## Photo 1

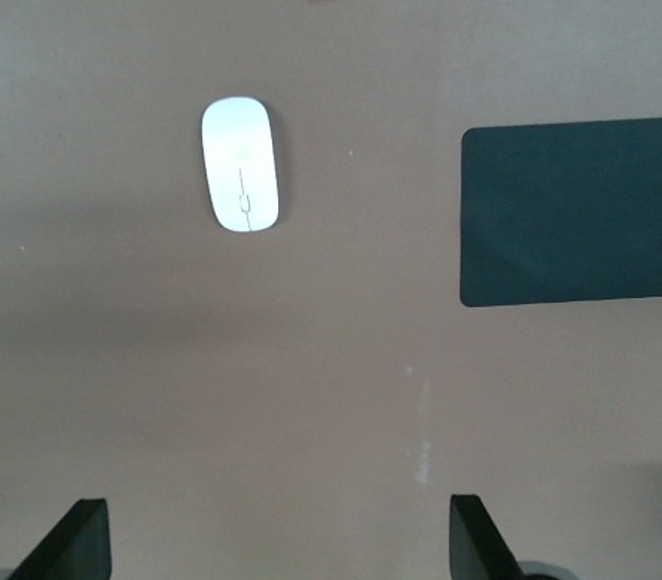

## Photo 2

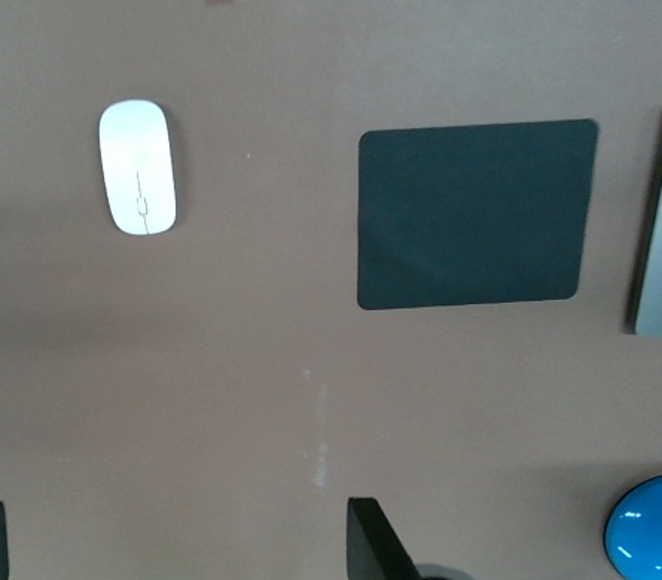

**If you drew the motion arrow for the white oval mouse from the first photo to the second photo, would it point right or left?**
Left

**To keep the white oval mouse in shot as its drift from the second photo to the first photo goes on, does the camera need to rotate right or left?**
Right

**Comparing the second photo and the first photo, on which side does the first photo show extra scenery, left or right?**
Left

